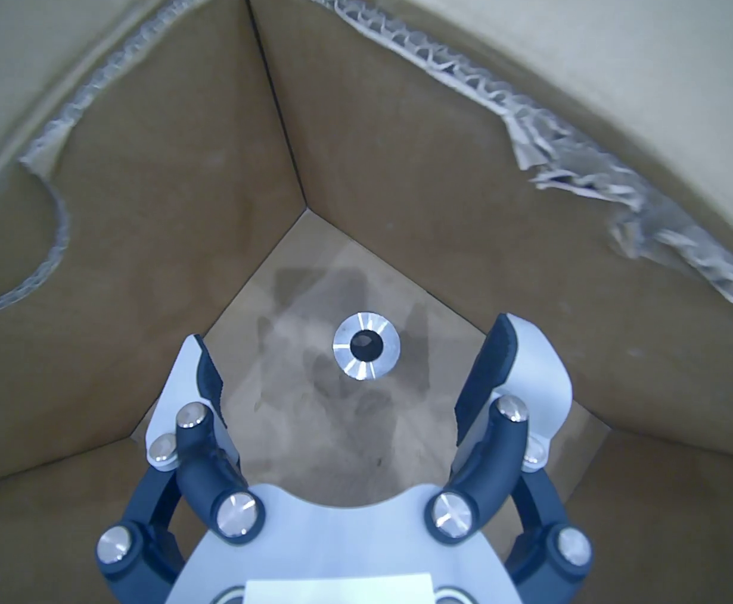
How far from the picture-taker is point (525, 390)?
0.08 metres

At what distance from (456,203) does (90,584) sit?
0.751 ft

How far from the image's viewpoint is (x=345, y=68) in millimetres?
92

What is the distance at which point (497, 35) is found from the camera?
6.8cm

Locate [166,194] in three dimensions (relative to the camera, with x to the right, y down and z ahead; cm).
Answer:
(-8.2, -4.3, 11.2)

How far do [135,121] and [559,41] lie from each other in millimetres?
124

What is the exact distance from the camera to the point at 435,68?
7.4 centimetres

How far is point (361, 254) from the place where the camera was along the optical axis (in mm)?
223

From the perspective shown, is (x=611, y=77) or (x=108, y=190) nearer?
(x=611, y=77)

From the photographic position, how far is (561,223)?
0.09 metres

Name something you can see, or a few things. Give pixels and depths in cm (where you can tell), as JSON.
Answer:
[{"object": "metal ring", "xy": [366, 346]}, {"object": "box", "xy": [401, 169], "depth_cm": 12.0}]

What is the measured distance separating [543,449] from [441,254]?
104mm

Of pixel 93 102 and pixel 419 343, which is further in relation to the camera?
pixel 419 343

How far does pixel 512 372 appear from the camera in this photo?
0.275 feet

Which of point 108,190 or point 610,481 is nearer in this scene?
point 108,190

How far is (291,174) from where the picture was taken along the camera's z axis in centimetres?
17.8

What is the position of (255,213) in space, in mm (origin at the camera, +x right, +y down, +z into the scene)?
(-69, -52, 172)

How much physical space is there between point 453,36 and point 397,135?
38 mm
